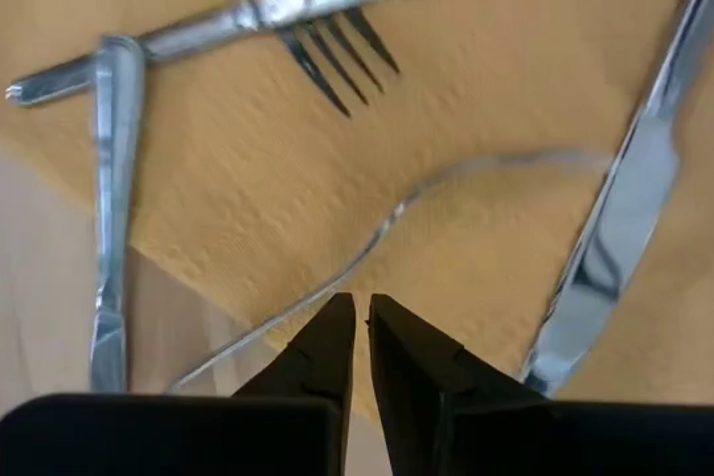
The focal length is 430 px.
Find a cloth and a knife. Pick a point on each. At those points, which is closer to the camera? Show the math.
Cloth: at (273, 179), depth ~ 16.5 cm
Knife: at (619, 225), depth ~ 14.4 cm
Depths: 14.4 < 16.5
Answer: knife
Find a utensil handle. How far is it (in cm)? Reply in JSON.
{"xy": [674, 60], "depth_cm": 13.6}
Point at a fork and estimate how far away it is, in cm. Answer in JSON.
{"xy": [304, 64], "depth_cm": 15.9}
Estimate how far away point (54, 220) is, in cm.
19.3
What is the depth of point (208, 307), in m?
0.177
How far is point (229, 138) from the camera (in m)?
0.167
